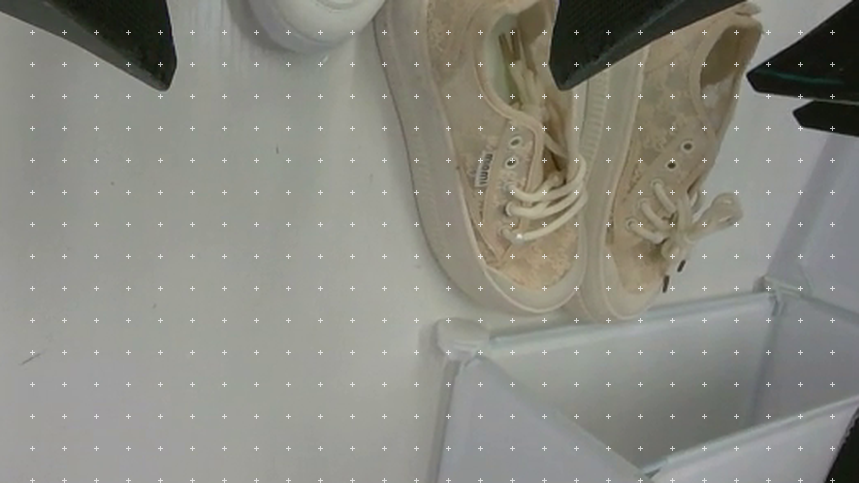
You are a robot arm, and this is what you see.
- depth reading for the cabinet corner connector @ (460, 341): 42.4 centimeters.
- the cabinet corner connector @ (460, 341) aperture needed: 3.5 centimeters.
